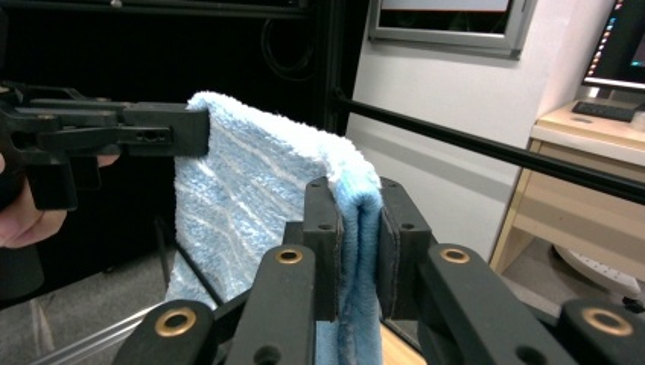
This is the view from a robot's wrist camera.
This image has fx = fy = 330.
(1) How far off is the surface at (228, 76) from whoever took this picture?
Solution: ~124.1cm.
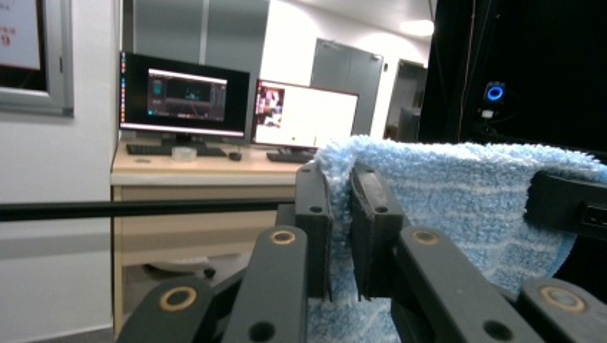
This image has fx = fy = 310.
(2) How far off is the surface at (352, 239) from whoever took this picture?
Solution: ~9.1cm.
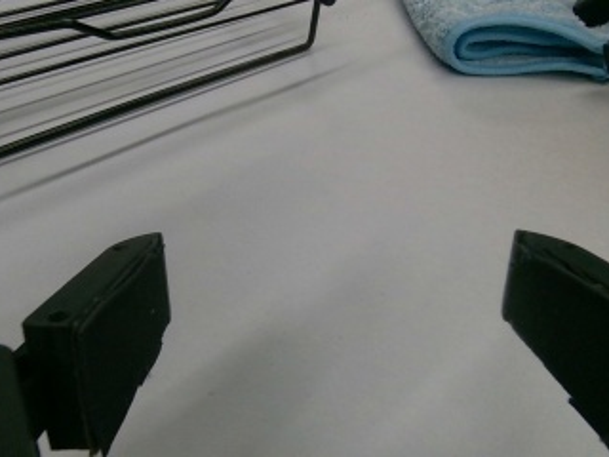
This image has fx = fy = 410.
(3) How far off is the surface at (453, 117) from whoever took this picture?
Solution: ~22.7cm.
